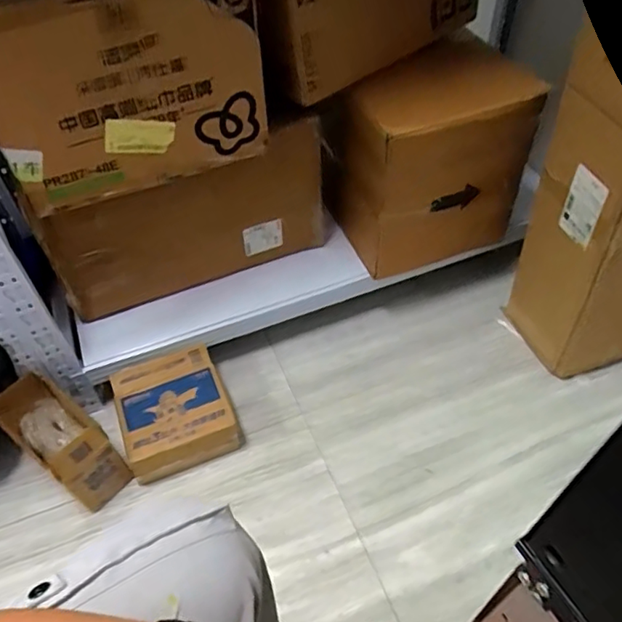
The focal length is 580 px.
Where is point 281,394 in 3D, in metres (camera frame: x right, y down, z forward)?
(-0.062, 0.175, 1.212)

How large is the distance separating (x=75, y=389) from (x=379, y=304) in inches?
27.02

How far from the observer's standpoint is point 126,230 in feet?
3.383

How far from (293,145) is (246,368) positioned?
499 mm

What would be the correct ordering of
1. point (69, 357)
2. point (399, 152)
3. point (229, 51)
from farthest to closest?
point (69, 357) > point (399, 152) > point (229, 51)

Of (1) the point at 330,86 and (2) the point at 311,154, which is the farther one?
(2) the point at 311,154

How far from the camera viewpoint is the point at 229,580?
0.448 meters

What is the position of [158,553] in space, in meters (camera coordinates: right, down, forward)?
(-0.117, 0.187, 0.444)

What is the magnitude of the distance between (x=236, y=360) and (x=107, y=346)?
0.903 ft

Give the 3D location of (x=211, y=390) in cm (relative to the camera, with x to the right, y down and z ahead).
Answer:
(-19.0, 15.3, 110.5)

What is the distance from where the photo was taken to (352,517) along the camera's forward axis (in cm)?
104.3

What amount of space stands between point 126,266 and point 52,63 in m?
0.408

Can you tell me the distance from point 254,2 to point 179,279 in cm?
57.3

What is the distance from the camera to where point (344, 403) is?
1.194 m

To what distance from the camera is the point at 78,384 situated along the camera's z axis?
3.677 ft

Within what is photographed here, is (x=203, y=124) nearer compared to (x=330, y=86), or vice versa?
(x=203, y=124)

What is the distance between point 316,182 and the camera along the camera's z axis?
1.149 metres

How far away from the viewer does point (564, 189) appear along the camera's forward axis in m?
0.991

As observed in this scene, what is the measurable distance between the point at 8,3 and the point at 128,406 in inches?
26.91

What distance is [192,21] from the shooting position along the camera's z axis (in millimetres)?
762

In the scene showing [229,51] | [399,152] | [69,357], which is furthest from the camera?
[69,357]

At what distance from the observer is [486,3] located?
51.18 inches

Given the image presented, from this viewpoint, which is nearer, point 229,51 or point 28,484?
point 229,51
